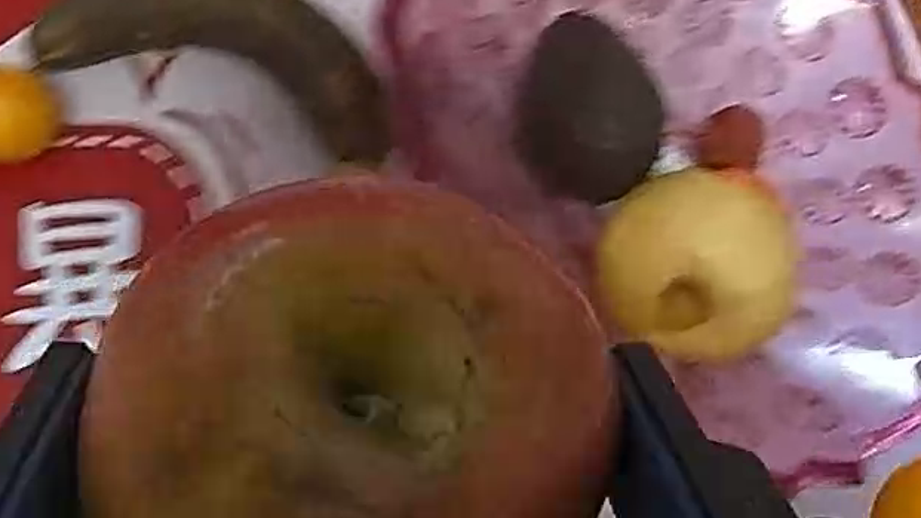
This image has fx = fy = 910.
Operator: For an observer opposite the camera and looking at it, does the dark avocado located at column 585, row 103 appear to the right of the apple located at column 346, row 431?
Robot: no
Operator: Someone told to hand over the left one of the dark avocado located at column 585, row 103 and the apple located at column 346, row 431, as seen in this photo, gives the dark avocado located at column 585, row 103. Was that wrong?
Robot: yes
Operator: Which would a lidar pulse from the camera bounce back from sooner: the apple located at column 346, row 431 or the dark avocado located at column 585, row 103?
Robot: the apple
